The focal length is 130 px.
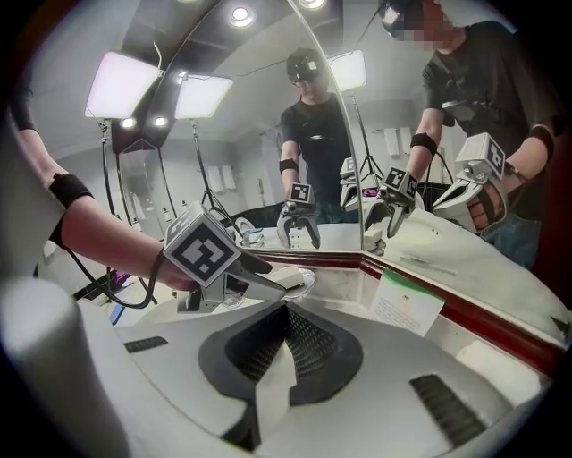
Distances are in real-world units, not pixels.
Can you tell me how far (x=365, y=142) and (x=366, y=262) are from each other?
3.964ft

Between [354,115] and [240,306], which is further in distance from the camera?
[354,115]

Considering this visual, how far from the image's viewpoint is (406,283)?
5.15 inches

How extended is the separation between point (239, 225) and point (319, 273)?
173.4 centimetres

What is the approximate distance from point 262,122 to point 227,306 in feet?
7.421

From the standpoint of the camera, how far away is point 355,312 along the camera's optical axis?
0.814 ft

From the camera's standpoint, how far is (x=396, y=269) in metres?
0.157

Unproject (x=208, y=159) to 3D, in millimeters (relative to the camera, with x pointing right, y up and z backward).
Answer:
(-1117, 1022, -1631)

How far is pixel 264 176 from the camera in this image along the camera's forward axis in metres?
2.002

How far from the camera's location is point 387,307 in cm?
14.9

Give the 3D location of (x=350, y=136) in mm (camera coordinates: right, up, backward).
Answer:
(99, 148, -173)

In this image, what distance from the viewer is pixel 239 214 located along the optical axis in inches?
81.00

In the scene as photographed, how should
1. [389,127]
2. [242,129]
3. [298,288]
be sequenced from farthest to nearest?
[242,129] → [389,127] → [298,288]

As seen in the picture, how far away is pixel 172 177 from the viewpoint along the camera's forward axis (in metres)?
1.240

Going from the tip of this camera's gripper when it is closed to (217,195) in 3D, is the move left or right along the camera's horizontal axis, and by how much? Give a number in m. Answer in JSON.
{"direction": "left", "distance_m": 0.981}

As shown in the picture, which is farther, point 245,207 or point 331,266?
point 245,207

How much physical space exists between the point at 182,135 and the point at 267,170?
4.254 ft

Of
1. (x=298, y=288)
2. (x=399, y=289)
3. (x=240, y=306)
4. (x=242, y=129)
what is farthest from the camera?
(x=242, y=129)

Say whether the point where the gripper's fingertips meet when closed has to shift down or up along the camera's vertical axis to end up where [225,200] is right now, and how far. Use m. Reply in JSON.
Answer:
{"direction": "up", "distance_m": 0.506}

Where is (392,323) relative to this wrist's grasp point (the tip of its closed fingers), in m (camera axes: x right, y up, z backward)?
(0.152, -0.074, -0.029)

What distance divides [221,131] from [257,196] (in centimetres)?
118.2

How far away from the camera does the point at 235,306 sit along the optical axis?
0.347 metres

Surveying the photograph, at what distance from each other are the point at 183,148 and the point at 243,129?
0.911 metres

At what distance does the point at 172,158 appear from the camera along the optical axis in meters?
1.211

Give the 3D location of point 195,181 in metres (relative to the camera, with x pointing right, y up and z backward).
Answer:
(-1.176, 0.644, -1.476)

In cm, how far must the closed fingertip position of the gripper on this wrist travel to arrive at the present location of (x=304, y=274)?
19.4

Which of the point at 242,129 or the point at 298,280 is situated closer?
the point at 298,280
